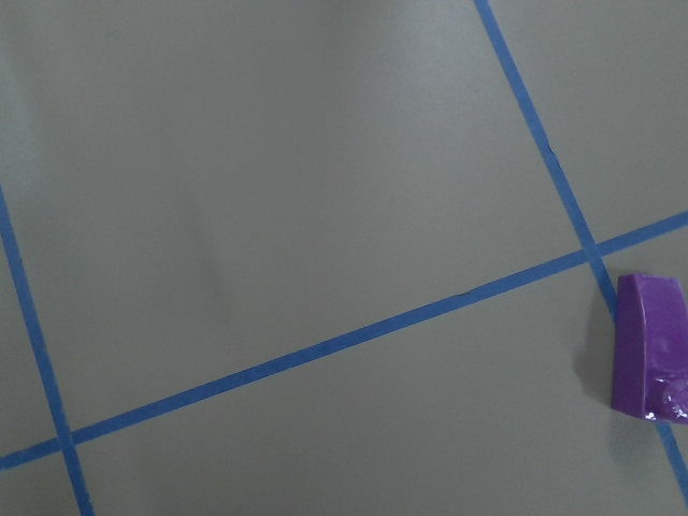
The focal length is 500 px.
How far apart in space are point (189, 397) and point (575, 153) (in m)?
0.333

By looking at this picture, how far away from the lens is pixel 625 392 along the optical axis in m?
0.338

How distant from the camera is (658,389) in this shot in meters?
0.323

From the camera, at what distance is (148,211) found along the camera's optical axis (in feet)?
1.225

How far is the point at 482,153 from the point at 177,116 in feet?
0.758

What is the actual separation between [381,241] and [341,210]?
0.123ft

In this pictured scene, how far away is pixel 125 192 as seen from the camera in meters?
0.375

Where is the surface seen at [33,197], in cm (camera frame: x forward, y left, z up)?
(37.7, 23.5, 4.8)

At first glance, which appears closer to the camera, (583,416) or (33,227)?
(583,416)

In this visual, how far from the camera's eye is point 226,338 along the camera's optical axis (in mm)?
362

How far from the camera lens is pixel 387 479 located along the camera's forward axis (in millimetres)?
349

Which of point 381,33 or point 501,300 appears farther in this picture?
point 381,33

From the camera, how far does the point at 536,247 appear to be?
1.191 feet

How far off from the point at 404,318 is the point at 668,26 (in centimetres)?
30.0

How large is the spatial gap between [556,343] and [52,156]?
15.70 inches

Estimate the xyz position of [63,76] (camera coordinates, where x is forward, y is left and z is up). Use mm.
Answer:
(386, 218, 143)

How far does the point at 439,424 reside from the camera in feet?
1.154

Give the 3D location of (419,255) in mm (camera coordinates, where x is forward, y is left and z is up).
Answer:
(365, -55, 4)

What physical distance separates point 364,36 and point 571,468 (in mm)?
349

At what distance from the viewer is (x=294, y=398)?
1.169 feet

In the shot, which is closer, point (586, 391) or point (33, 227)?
point (586, 391)
